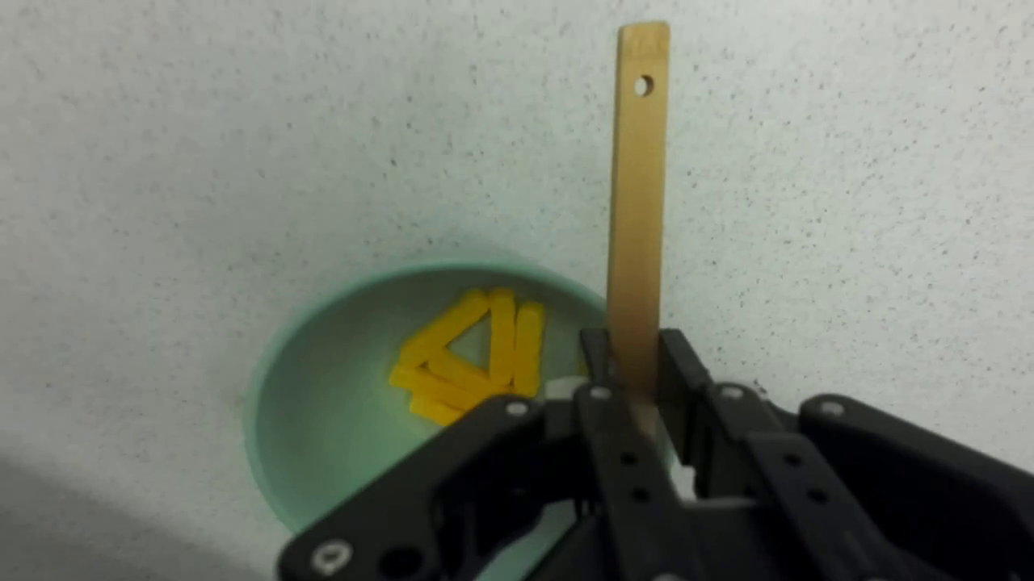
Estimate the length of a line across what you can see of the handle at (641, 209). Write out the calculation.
True size ≈ 1.4 cm
Endpoints: (610, 208), (663, 210)
Size in pixels = √((663 - 610)² + (210 - 208)²) = 53 px
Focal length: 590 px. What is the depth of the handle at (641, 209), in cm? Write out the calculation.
Depth = focal length · true size / size in pixels = 590 · 1.4 / 53 = 15.6 cm
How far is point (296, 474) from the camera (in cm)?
24.7
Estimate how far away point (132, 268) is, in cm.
28.6
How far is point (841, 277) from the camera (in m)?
0.306
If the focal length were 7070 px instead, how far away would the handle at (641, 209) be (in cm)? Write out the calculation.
Depth = focal length · true size / size in pixels = 7070 · 1.4 / 53 = 186.8 cm
